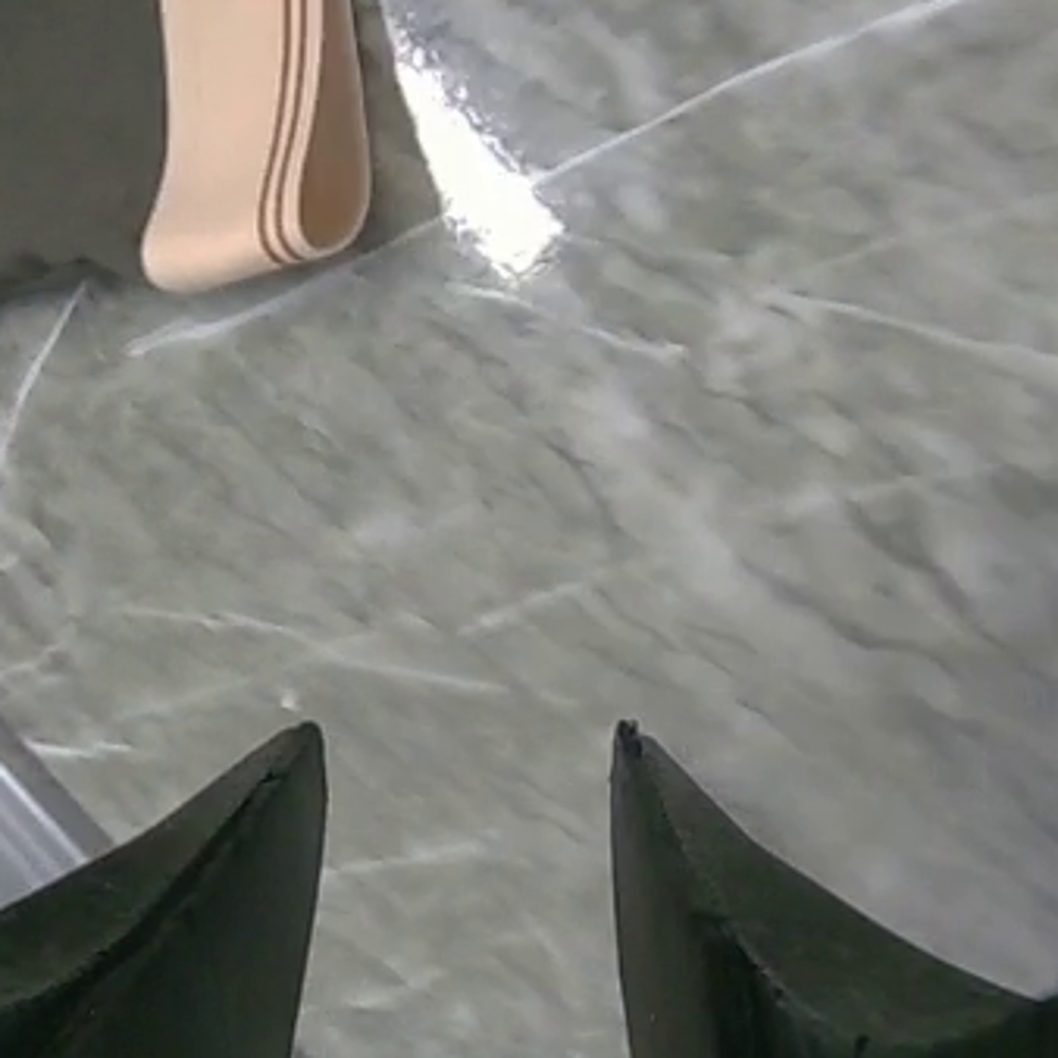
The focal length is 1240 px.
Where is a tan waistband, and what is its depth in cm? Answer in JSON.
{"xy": [264, 192], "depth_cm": 21.1}
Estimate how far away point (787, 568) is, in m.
0.233
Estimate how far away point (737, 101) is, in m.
0.208
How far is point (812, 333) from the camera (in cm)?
21.7
